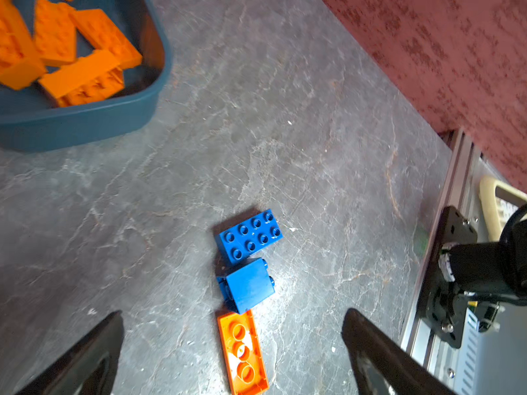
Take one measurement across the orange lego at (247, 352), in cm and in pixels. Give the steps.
Real size ≈ 3.4 cm
Edge pixels: (224, 358), (261, 350)
Apparent size = √((261 - 224)² + (358 - 350)²) = 38 px
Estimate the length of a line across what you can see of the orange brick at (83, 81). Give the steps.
Real size ≈ 6.1 cm
Edge pixels: (52, 97), (119, 65)
Apparent size = √((119 - 52)² + (97 - 65)²) = 74 px
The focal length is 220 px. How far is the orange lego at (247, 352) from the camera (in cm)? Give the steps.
Depth = focal length · real size / apparent size = 220 · 3.4 / 38 = 19.7 cm
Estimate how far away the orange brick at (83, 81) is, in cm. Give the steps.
Depth = focal length · real size / apparent size = 220 · 6.1 / 74 = 18.1 cm
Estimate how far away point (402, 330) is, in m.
0.281
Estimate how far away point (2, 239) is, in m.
0.170
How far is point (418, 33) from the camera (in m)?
0.424
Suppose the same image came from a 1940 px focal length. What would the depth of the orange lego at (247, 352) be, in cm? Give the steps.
Depth = focal length · real size / apparent size = 1940 · 3.4 / 38 = 173.6 cm
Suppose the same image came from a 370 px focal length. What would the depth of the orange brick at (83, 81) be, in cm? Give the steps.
Depth = focal length · real size / apparent size = 370 · 6.1 / 74 = 30.5 cm
